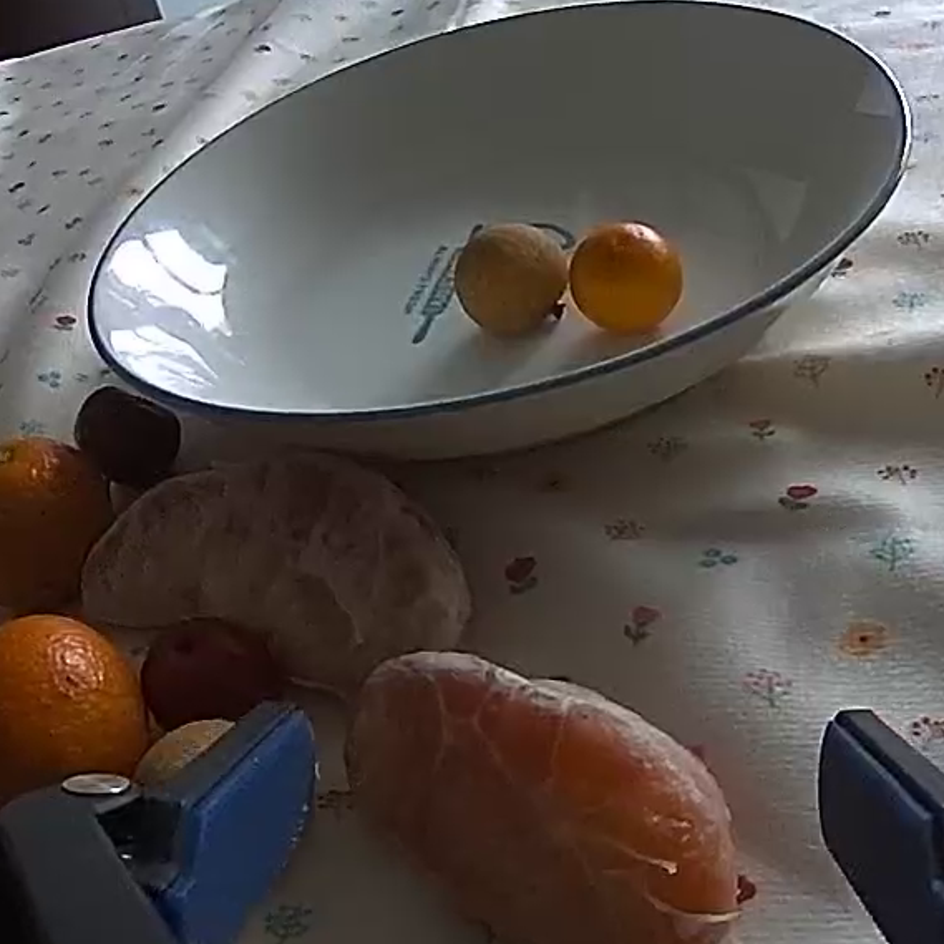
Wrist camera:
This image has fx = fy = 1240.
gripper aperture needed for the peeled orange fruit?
4.0 centimeters.
